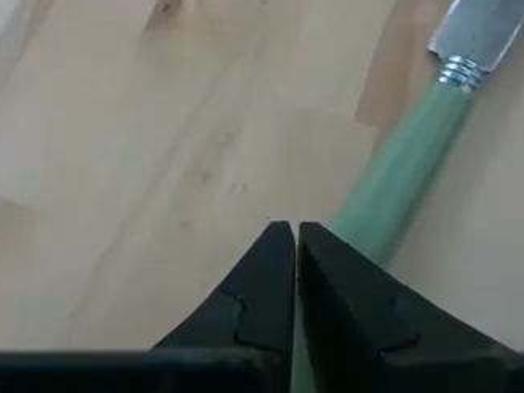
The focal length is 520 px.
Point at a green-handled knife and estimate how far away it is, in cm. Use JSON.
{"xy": [494, 3], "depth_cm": 13.5}
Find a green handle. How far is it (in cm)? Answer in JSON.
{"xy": [369, 221], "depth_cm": 11.7}
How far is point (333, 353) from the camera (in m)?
0.077
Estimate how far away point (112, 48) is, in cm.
14.8
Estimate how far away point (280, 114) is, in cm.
13.4
